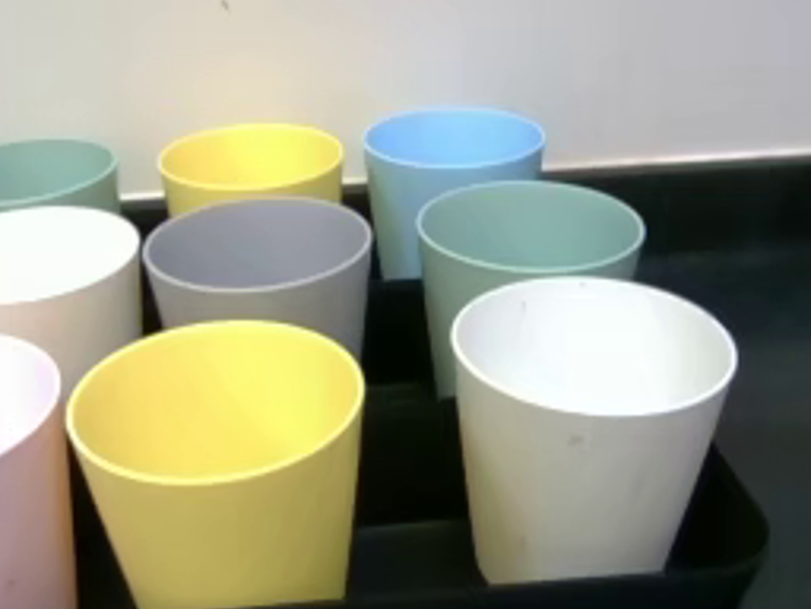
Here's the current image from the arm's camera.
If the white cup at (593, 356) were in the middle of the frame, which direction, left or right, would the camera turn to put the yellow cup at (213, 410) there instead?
left

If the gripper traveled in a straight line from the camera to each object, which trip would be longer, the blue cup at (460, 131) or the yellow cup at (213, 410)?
the blue cup

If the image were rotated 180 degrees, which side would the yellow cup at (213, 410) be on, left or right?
right

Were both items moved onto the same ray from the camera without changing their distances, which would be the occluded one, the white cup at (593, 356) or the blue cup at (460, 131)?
the blue cup

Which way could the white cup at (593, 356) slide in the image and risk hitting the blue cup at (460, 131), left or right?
left

